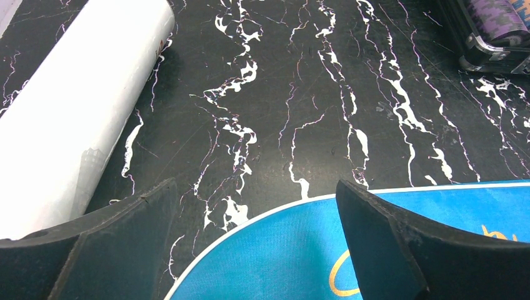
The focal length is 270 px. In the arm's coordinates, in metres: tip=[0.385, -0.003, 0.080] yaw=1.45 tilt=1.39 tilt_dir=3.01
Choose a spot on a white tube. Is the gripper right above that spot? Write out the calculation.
White tube: pixel (63, 121)
Going straight down, the gripper lands at: (251, 216)
Error right in the image: about -0.120 m
Error up in the image: about 0.039 m
Image right, in the arm's axes = (cos(yaw), sin(yaw)) = (cos(1.45), sin(1.45)) = (0.121, 0.993)
Image up, in the arm's axes = (-sin(yaw), cos(yaw)) = (-0.993, 0.121)
Move = error right * image right + error up * image up = -0.120 * (0.121, 0.993) + 0.039 * (-0.993, 0.121) = (-0.053, -0.114) m
Target = tip + move = (0.385, -0.003) + (-0.053, -0.114) = (0.332, -0.117) m
Distance to move = sqrt((-0.053)^2 + (-0.114)^2) = 0.126 m
Lined up (within 0.02 m)? 0.126 >= 0.02, so no
